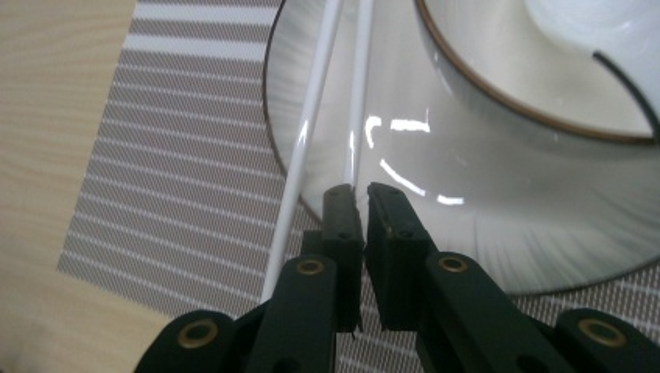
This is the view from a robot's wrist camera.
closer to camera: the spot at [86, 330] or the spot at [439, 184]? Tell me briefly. the spot at [439, 184]
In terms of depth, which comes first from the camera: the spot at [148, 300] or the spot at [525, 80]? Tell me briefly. That would be the spot at [525, 80].
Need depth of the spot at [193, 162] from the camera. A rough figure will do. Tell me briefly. It's 198 mm away.
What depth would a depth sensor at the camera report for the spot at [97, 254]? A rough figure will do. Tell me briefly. The camera is 210 mm from the spot at [97, 254].
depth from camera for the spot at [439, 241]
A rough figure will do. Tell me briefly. The camera is 137 mm from the spot at [439, 241].
